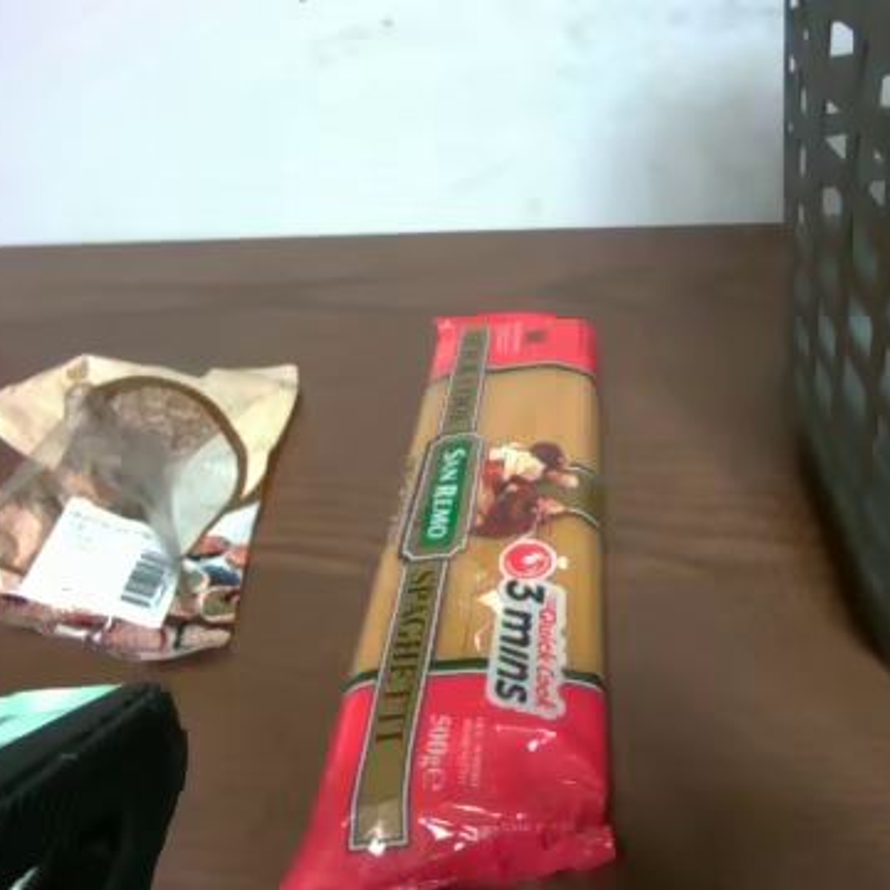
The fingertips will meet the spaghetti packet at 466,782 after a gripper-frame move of 0.027 m to the left, 0.112 m down and 0.090 m forward.
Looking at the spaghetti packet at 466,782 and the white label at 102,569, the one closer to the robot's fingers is the spaghetti packet.
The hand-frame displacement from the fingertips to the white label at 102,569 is 0.176 m to the left, 0.105 m down and 0.183 m forward.
